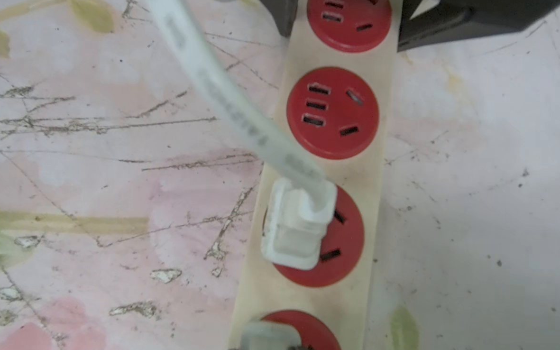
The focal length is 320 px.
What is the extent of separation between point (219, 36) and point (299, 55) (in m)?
0.06

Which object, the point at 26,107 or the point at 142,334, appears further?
the point at 26,107

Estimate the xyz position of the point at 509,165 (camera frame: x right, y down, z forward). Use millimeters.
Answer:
(115, -4, 168)

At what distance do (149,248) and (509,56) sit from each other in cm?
21.3

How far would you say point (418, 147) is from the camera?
16.7 cm

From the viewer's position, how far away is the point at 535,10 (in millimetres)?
97

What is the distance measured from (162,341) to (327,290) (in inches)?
3.02

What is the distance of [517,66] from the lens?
0.18 metres

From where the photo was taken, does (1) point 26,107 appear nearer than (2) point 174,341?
No

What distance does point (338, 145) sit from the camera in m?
0.13

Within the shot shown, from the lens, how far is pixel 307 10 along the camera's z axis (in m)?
0.15

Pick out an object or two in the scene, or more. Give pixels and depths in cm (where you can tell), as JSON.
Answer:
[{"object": "pale grey plug", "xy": [265, 341]}, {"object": "white plug", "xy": [296, 225]}, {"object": "power strip", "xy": [344, 59], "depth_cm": 14.3}]

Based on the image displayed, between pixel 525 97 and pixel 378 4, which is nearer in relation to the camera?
pixel 378 4

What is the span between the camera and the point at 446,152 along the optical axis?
0.17 meters

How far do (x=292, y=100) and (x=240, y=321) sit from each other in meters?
0.08

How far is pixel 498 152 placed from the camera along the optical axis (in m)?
0.17

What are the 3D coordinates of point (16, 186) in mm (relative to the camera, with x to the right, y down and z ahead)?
(-127, 5, 146)

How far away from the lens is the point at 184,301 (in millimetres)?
139
